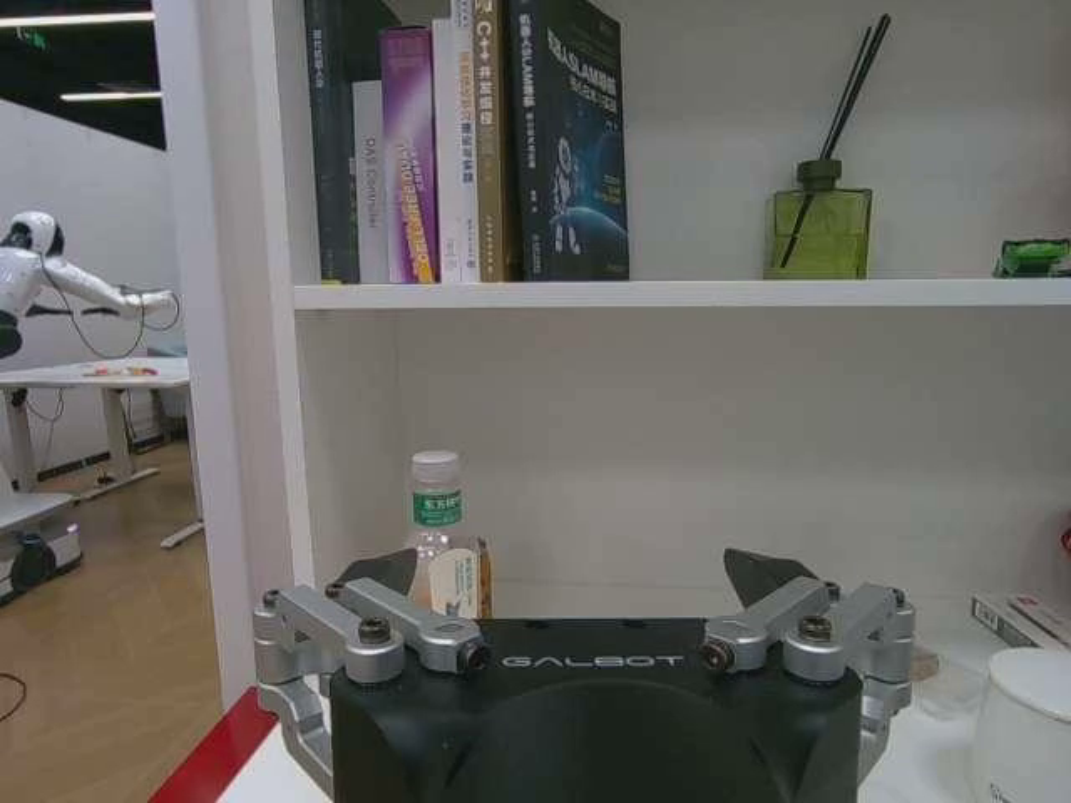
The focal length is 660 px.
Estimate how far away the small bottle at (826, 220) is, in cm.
61.8
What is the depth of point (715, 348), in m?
0.711
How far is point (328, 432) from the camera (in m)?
0.569
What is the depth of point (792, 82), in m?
0.653
